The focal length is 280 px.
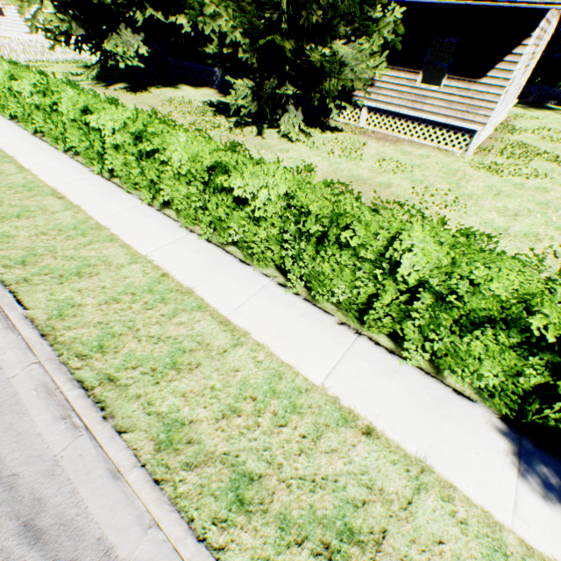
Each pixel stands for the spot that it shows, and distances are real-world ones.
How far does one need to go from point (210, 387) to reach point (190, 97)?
17361 mm

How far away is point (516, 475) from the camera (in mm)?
3094

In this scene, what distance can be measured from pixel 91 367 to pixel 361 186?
26.7 ft

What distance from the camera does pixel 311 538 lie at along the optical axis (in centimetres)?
259

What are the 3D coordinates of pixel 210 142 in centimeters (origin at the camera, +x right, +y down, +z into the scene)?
(-138, -273, 555)

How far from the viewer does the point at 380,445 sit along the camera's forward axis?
10.5 ft

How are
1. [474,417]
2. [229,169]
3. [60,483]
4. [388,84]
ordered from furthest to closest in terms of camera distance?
[388,84] > [229,169] > [474,417] > [60,483]

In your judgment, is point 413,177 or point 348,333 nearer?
point 348,333

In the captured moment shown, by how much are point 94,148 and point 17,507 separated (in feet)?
26.4

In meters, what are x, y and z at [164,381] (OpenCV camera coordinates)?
(-1.48, 1.29, 3.57)

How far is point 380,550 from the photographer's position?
2.56 m

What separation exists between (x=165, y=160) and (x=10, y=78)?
7.19 meters

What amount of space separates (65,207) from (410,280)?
7306 millimetres

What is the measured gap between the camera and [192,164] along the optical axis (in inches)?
201

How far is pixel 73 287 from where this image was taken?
15.1 feet

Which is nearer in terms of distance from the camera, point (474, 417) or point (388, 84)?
point (474, 417)

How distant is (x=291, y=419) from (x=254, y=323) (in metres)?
1.52

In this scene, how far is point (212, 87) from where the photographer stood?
18328 millimetres

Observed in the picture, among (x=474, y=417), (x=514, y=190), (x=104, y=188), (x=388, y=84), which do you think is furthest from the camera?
(x=388, y=84)

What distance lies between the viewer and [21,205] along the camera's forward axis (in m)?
6.29

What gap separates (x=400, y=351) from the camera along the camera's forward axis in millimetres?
4172

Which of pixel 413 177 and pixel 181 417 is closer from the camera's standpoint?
pixel 181 417

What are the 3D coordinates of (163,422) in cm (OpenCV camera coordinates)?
(-134, 162, 322)
